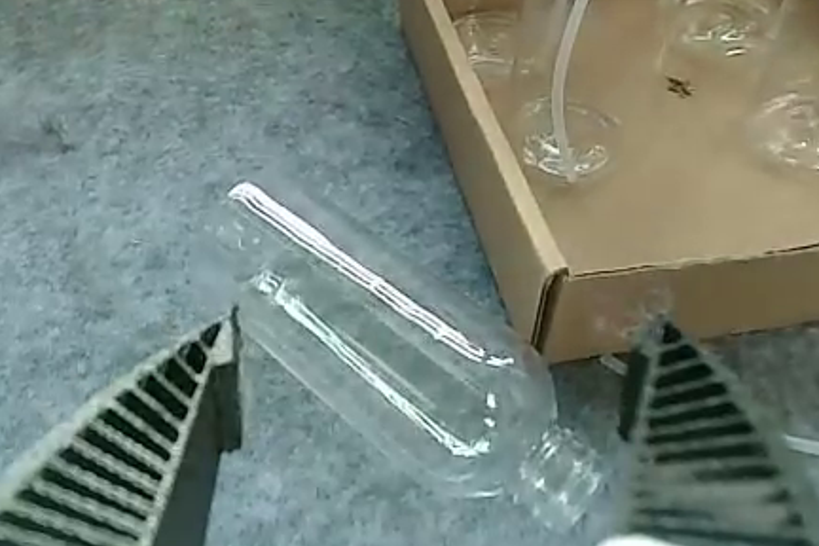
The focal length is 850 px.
**Estimate the actual length of the bottle at pixel (435, 382). Answer in a sentence.**
The longest visible dimension of the bottle at pixel (435, 382) is 12.2 centimeters.

**Can you tell how far the cardboard box is from the camera? Answer in a sentence.**
The z-distance from the camera to the cardboard box is 24.9 centimeters.

